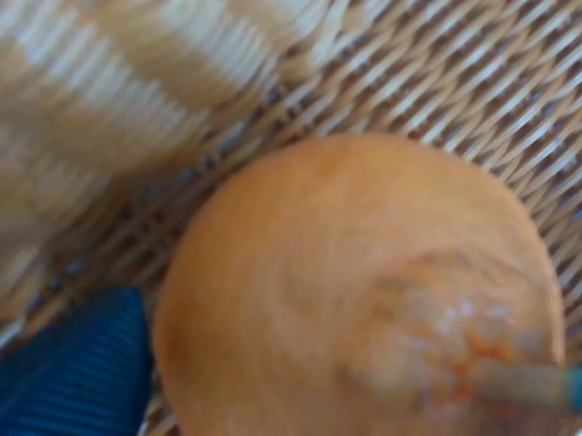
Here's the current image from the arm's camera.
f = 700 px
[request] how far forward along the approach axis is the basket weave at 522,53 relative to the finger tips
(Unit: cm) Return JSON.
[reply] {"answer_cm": 8.0}
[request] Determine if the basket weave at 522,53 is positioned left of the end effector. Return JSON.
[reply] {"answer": false}
